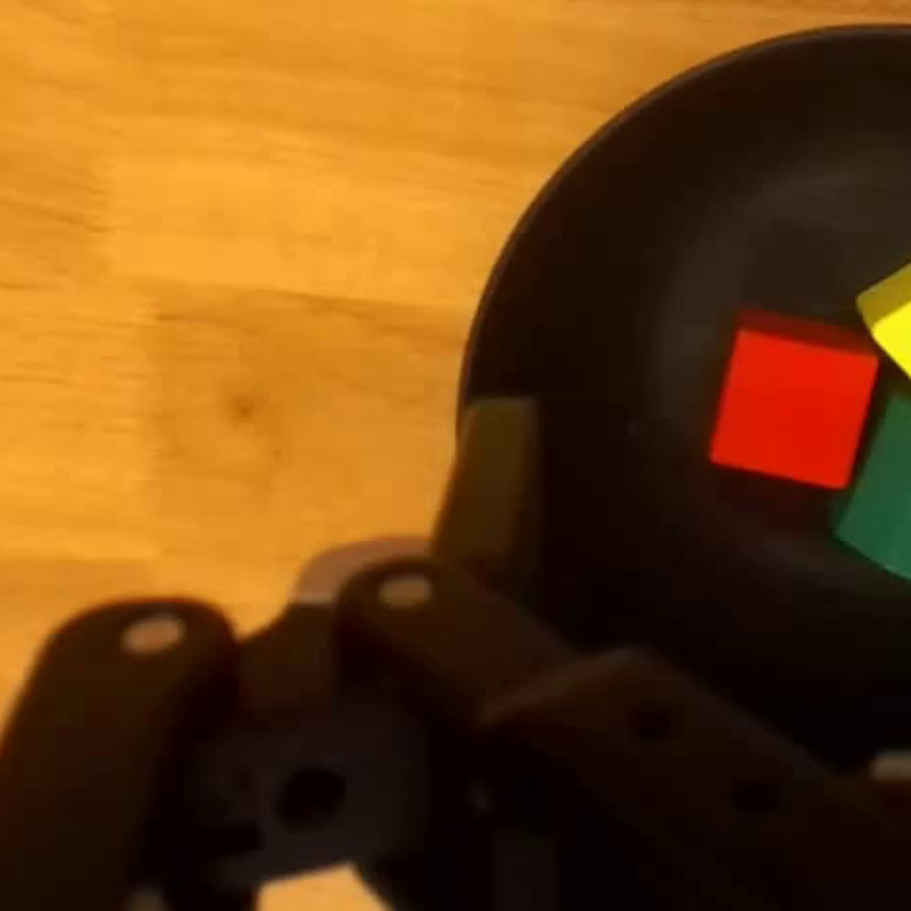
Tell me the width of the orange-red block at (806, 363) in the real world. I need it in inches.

Just about 1.3 inches.

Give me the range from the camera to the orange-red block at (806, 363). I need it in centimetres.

Roughly 33.0 centimetres.

